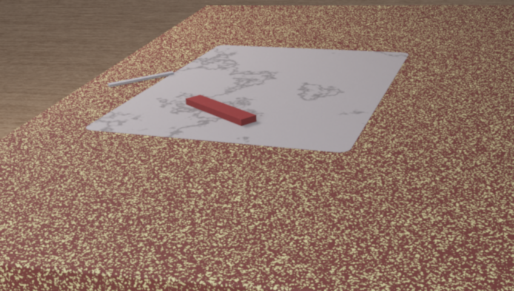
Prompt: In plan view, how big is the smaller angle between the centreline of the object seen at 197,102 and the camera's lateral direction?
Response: 51°.

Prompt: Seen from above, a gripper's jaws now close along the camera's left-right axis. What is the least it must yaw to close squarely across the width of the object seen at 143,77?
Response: 60°.

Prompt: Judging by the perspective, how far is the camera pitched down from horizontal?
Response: 21°.

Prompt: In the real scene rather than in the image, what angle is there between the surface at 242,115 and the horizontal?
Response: 1°.

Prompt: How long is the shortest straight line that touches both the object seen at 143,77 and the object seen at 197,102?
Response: 0.144 m.

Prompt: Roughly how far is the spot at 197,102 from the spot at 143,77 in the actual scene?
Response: 0.174 m.

